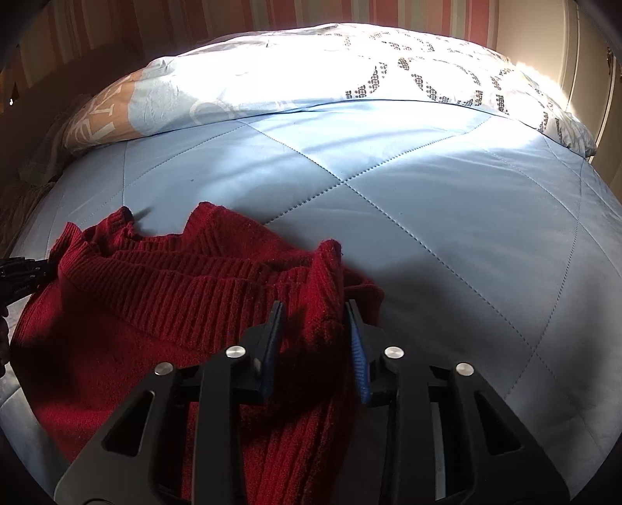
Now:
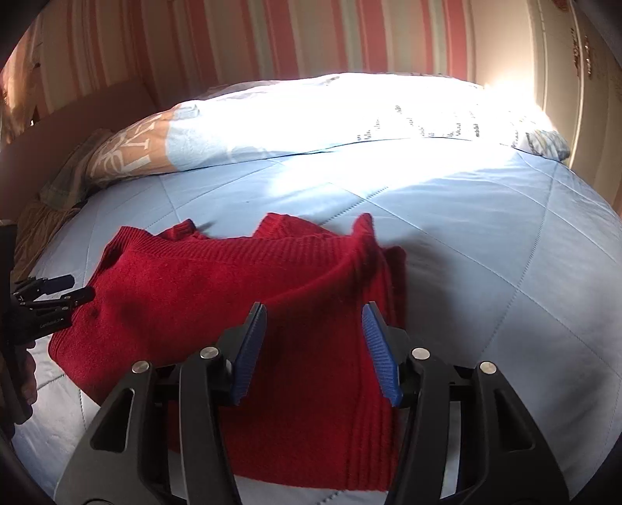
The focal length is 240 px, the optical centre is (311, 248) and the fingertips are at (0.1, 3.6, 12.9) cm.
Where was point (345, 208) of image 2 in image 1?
[310, 194]
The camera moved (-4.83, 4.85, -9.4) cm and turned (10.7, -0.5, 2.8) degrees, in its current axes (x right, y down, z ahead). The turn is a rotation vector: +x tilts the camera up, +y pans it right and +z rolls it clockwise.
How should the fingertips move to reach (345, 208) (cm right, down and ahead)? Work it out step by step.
Match in image 1: (310, 194)
Lens distortion: small
Corrected for the turn = (310, 194) rotated by (-10.7, 0.5, -2.8) degrees = (311, 240)
Parallax in x = 311 - 345 = -34 px
Pixels from centre = 311 - 311 = 0 px
Depth = (focal length × move right - pixels from centre × move ahead) / parallax = (240 × (-4.83) - 0 × (-9.4)) / (-34) = (-1159.2 - 0) / (-34) = -1159.2 / (-34) = 34.1 cm
Right of the camera = (x - centre x) × depth / focal length = (345 - 311) × 34.1 / 240 = 4.8 cm
Down from the camera = (y - centre y) × depth / focal length = (208 - 248) × 34.1 / 240 = -5.7 cm
Offset = (right, down, depth) - fingertips = (4.8, -5.7, 34.1) - (0.1, 3.6, 12.9) = (4.7, -9.3, 21.2) cm
Between the fingers? no
